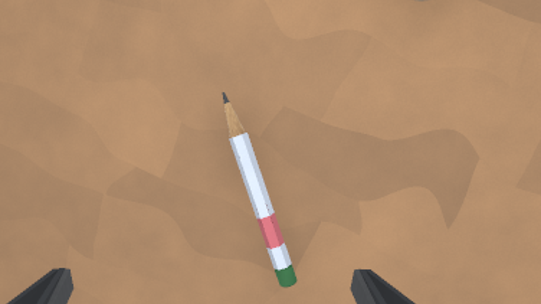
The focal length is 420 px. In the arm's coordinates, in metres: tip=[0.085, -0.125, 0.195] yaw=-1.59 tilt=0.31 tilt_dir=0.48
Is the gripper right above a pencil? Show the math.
Pencil: pixel (259, 198)
Spot straight below the gripper: (247, 189)
Gap right in the image ≈ 0.008 m
Gap up in the image ≈ -0.005 m
Image right, in the arm's axes = (cos(yaw), sin(yaw)) = (cos(-1.59), sin(-1.59)) = (-0.019, -1.000)
Image up, in the arm's axes = (-sin(yaw), cos(yaw)) = (1.000, -0.019)
Move = gap right × image right + gap up × image up = 0.008 × (-0.019, -1.000) + (-0.005) × (1.000, -0.019) = (-0.005, -0.008) m
Goal = tip + move = (0.085, -0.125) + (-0.005, -0.008) = (0.080, -0.133) m
Distance to move = √((-0.005)² + (-0.008)²) = 0.009 m
Lined up (within 0.02 m)? 0.009 < 0.02, so yes
